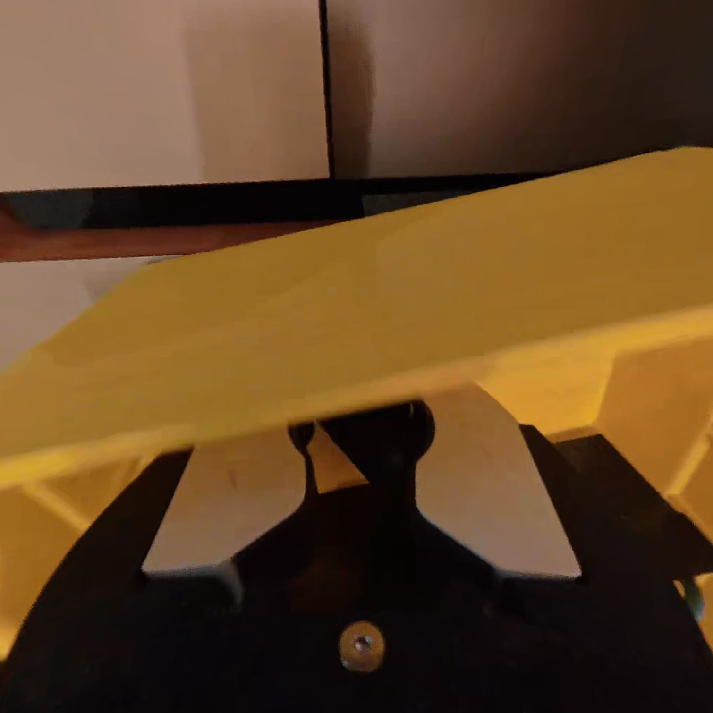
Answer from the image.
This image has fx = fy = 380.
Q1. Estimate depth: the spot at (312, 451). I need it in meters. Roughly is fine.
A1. 0.19 m.

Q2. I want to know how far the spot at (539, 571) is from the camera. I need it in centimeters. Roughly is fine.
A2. 6 cm.

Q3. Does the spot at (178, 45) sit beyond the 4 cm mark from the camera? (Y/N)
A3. Y.

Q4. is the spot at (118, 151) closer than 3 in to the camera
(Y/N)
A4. N.

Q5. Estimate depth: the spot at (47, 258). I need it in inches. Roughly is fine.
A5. 5 in.

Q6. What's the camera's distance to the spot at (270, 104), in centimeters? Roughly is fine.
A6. 11 cm.

